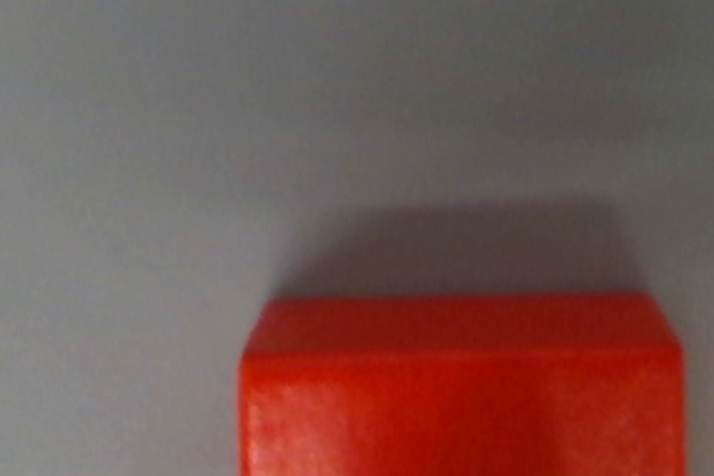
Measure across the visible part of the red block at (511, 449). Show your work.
True span ≈ 4.4 cm
Opposite edges: (241, 449), (682, 449)
Span in the image = 682 − 241 = 441 px
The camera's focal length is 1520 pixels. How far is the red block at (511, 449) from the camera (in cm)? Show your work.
Depth = focal length × true span / span in the image = 1520 × 4.4 / 441 = 15.2 cm
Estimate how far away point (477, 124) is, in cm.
17.0
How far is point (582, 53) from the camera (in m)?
0.169
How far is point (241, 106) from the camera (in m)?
0.169
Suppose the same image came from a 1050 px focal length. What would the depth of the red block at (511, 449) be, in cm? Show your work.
Depth = focal length × true span / span in the image = 1050 × 4.4 / 441 = 10.5 cm
